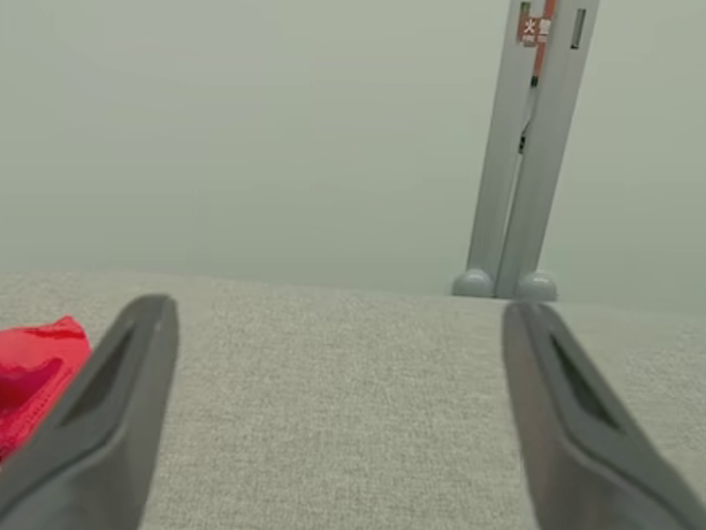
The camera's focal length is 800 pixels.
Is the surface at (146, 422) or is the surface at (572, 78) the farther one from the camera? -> the surface at (572, 78)
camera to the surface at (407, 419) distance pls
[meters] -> ~0.344 meters
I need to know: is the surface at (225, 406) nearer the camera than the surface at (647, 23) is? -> yes
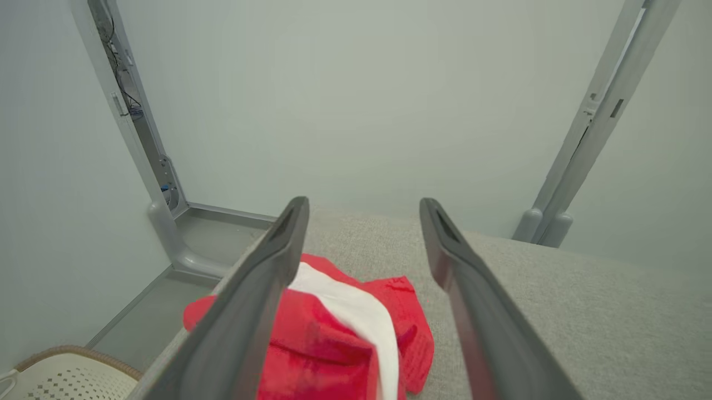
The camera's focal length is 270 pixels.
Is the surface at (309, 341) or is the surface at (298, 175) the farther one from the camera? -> the surface at (298, 175)
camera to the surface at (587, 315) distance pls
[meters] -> ~0.243 meters
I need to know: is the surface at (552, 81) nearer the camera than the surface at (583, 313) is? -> no
